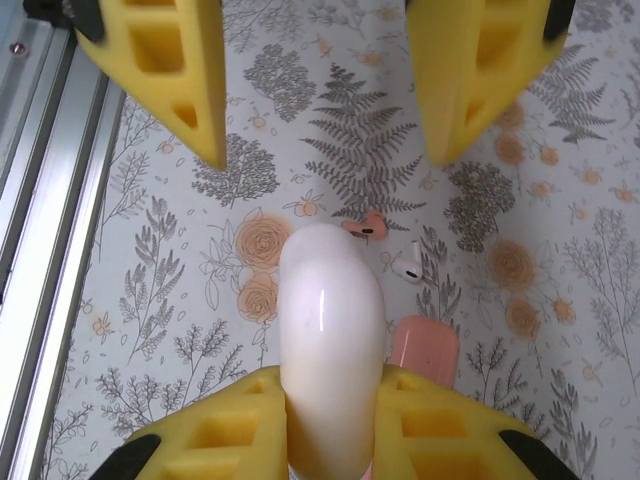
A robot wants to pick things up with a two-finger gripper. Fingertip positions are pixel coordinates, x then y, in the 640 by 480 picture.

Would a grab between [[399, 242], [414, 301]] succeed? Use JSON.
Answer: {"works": true}

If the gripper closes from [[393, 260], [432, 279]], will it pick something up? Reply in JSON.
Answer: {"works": false, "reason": "slips"}

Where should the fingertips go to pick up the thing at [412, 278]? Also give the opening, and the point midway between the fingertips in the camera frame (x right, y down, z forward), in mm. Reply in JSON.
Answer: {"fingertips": [[407, 241], [412, 303]], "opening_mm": 47, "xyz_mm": [65, 24, 291]}

